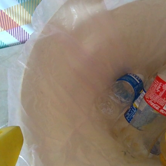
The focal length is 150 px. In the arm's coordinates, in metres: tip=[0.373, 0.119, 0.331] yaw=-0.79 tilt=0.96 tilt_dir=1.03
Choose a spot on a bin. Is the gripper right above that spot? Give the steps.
Bin: pixel (69, 80)
Where the gripper would land: (137, 144)
Offset right in the image ≈ -0.080 m
Offset up in the image ≈ 0.092 m
Image right, in the arm's axes = (cos(yaw), sin(yaw)) = (cos(-0.79), sin(-0.79)) = (0.704, -0.710)
Image up, in the arm's axes = (-sin(yaw), cos(yaw)) = (0.710, 0.704)
Move = offset right * image right + offset up * image up = -0.080 * (0.704, -0.710) + 0.092 * (0.710, 0.704) = (0.009, 0.122) m
Goal = tip + move = (0.373, 0.119) + (0.009, 0.122) = (0.382, 0.241) m
Length of the move = sqrt(0.009^2 + 0.122^2) = 0.122 m
Lined up (within 0.02 m)? 0.122 >= 0.02, so no
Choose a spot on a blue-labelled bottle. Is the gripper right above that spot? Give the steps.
Blue-labelled bottle: pixel (126, 91)
Where the gripper would land: (137, 144)
Offset right in the image ≈ -0.008 m
Offset up in the image ≈ 0.108 m
Image right, in the arm's axes = (cos(yaw), sin(yaw)) = (cos(-0.79), sin(-0.79)) = (0.704, -0.710)
Image up, in the arm's axes = (-sin(yaw), cos(yaw)) = (0.710, 0.704)
Move = offset right * image right + offset up * image up = -0.008 * (0.704, -0.710) + 0.108 * (0.710, 0.704) = (0.071, 0.082) m
Goal = tip + move = (0.373, 0.119) + (0.071, 0.082) = (0.444, 0.201) m
Length of the move = sqrt(0.071^2 + 0.082^2) = 0.108 m
Lined up (within 0.02 m)? 0.108 >= 0.02, so no
